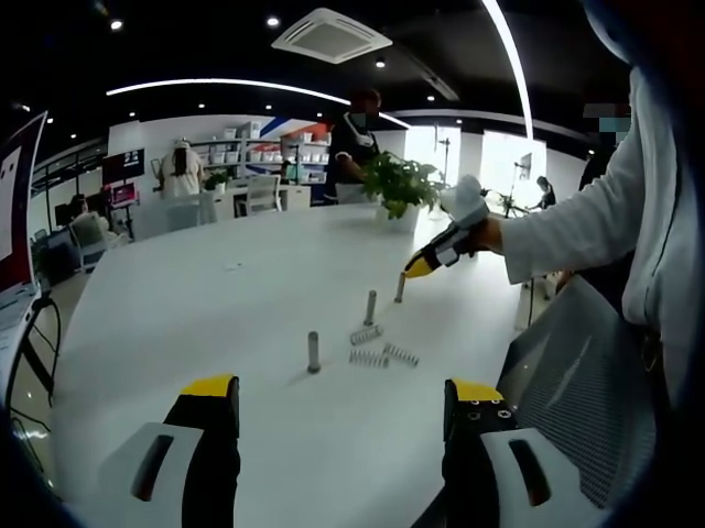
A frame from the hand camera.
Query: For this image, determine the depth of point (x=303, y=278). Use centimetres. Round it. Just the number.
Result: 51
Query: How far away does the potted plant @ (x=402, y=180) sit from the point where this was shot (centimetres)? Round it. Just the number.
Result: 80
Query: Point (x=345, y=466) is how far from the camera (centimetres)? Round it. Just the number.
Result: 16
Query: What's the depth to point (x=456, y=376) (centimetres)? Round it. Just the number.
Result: 26
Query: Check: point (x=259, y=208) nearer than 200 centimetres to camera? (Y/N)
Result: N
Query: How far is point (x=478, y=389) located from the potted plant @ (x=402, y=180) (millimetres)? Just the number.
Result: 830
